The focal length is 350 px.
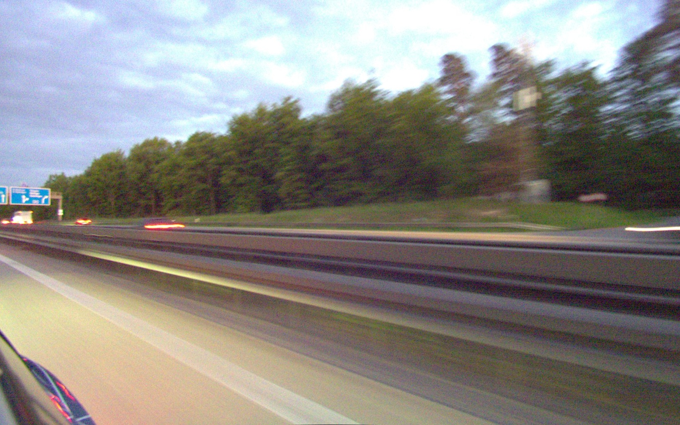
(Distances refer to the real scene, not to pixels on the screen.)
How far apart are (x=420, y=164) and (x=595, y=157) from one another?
29.2m

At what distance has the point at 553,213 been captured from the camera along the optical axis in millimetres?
30544

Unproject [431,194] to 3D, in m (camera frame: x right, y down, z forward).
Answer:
(11.06, -1.92, 40.54)

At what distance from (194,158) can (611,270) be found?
74.9 meters

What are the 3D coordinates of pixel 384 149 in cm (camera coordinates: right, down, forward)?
(652, -776, 4595)

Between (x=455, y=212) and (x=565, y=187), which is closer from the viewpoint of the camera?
(x=455, y=212)

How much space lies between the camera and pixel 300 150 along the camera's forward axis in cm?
5276

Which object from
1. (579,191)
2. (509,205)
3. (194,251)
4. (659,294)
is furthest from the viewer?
(579,191)

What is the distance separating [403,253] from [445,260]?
412 millimetres

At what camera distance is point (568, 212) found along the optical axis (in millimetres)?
31721

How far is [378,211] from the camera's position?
38.3 metres

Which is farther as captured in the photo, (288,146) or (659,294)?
(288,146)

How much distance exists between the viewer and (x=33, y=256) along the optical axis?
14191mm

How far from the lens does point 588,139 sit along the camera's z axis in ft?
187

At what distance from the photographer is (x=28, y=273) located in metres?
9.37

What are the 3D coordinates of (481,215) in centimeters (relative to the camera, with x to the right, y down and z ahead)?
(1284, 39, 3095)

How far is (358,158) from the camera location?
151 ft

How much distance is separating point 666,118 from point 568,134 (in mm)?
11945

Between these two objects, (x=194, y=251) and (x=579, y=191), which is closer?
(x=194, y=251)

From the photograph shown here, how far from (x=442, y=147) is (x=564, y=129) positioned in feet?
87.5

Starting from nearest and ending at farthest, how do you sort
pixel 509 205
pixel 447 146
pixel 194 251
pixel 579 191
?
1. pixel 194 251
2. pixel 509 205
3. pixel 447 146
4. pixel 579 191

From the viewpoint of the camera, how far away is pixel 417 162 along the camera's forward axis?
1786 inches

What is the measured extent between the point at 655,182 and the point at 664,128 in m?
7.99
